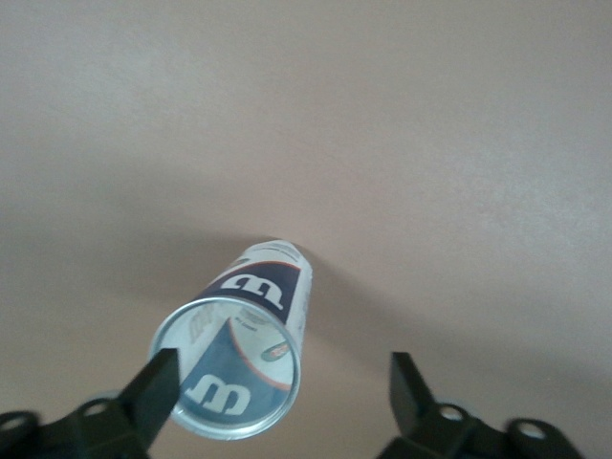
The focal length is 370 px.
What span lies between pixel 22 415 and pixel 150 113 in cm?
32.3

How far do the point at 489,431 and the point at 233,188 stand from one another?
316 millimetres

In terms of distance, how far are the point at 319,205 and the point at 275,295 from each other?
172 mm

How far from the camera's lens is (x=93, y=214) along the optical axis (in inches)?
15.28

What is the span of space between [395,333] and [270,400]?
0.212 m

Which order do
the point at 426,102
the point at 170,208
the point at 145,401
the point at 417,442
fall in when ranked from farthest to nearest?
the point at 170,208, the point at 426,102, the point at 145,401, the point at 417,442

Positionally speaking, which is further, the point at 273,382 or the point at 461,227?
the point at 461,227

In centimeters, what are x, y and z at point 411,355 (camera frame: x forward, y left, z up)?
(39.0, -10.8, -12.9)

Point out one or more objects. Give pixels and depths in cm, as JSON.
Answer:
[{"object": "tennis can", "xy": [239, 354], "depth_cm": 23.3}]

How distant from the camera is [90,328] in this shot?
15.96 inches

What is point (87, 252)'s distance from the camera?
1.293 ft

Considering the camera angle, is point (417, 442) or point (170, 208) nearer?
point (417, 442)

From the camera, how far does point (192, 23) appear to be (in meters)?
0.357

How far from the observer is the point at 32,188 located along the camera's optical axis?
388 millimetres

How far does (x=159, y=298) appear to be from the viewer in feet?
1.301

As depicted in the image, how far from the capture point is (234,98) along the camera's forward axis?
365mm

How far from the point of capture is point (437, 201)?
36.8 centimetres

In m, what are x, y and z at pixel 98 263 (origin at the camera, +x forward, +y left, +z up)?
(0.395, 0.225, -0.032)
